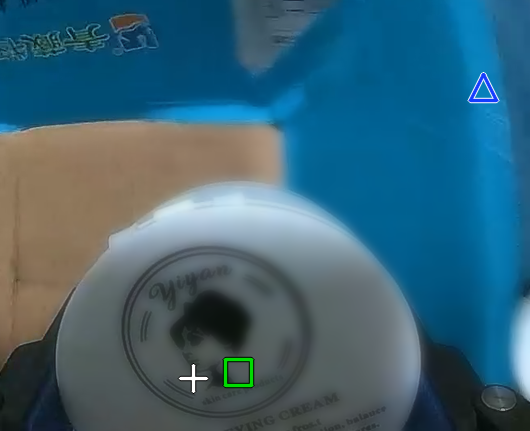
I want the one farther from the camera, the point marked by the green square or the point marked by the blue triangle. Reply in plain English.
The point marked by the blue triangle is the more distant one.
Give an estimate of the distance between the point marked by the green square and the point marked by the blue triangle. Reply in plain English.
Looks like 0.104 meters.
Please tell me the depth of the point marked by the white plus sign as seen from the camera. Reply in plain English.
The point marked by the white plus sign sits about 0.085 meters away.
